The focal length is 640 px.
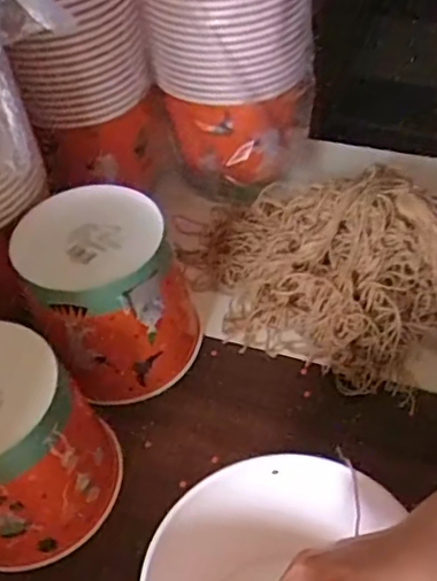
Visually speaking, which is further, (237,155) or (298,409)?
(237,155)

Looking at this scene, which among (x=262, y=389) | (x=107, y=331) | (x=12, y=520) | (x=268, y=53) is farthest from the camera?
(x=268, y=53)

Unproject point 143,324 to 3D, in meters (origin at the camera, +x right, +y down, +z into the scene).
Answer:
(-0.065, 0.031, 0.555)

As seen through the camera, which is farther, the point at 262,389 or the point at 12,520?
the point at 262,389

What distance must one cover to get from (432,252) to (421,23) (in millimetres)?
311

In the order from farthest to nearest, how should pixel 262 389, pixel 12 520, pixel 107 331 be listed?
pixel 262 389, pixel 107 331, pixel 12 520

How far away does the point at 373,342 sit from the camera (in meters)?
0.589

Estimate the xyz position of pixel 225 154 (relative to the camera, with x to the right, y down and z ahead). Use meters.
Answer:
(0.008, -0.144, 0.736)

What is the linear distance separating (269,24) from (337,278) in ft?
0.846

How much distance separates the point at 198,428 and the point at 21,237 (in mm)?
224

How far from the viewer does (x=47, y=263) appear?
539 mm

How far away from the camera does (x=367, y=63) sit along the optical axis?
33.82 inches

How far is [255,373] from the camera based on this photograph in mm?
611

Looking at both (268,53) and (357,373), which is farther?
(268,53)

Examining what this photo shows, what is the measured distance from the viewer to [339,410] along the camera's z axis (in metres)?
0.579

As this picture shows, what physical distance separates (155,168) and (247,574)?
1.492 ft

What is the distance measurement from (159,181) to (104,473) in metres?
0.370

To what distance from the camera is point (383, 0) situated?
2.423ft

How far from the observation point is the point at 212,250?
0.719 metres

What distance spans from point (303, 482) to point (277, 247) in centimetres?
32.2

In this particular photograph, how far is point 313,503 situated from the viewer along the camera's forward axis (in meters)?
0.415

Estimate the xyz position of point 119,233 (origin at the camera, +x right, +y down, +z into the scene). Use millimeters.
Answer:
(-85, -45, 565)

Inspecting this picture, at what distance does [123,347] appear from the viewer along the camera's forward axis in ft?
1.840
